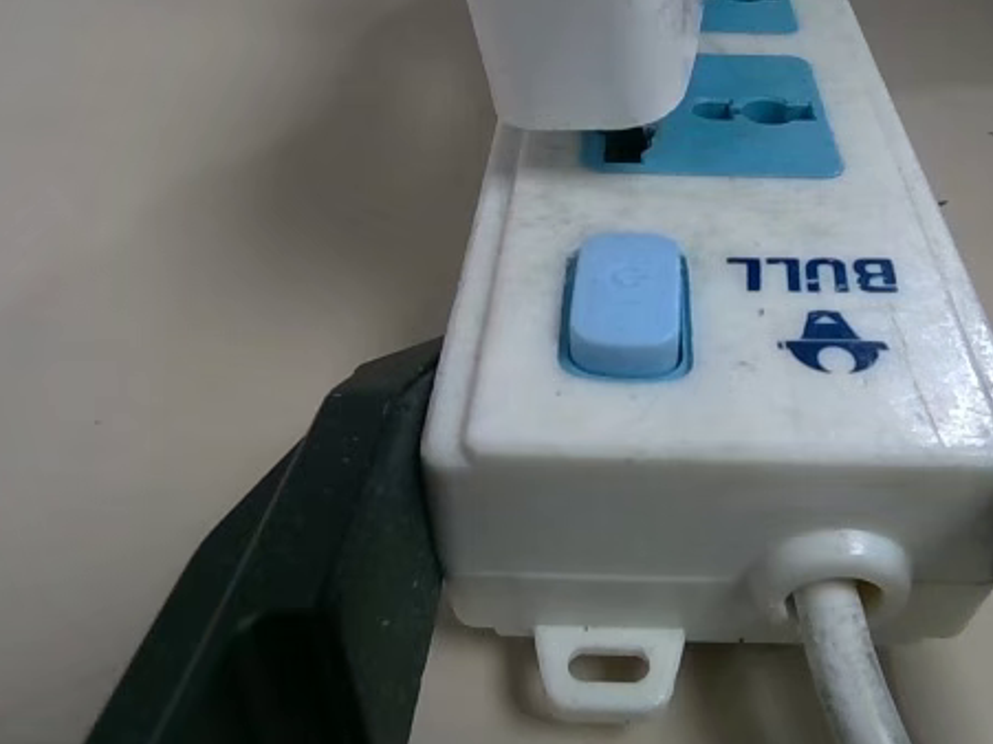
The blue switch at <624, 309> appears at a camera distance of 8.5 cm.
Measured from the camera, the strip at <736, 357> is 8.6 cm away.
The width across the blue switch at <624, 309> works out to 1.3 cm.
